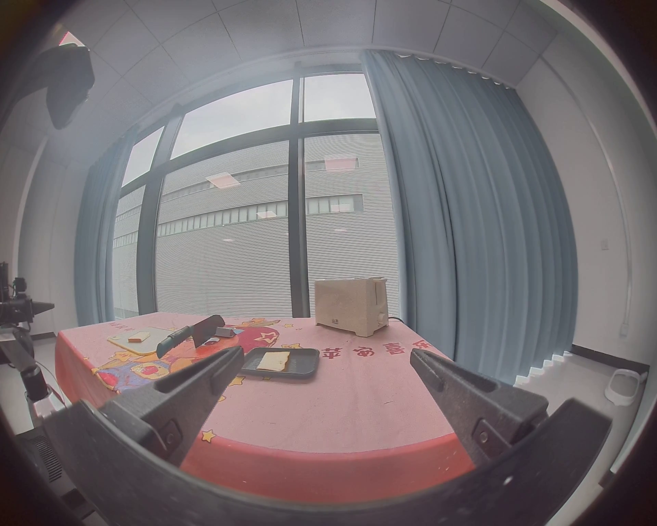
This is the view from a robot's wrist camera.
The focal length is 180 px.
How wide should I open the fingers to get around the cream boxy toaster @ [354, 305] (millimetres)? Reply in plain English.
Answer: The true width of the cream boxy toaster @ [354, 305] is 151 millimetres.
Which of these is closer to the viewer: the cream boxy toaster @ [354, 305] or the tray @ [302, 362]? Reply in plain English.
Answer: Comparing the cream boxy toaster @ [354, 305] with the tray @ [302, 362], the nearer to the camera is the tray.
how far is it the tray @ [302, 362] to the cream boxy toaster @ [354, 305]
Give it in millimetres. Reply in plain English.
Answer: Going straight from the tray @ [302, 362] to the cream boxy toaster @ [354, 305] covers 219 millimetres.
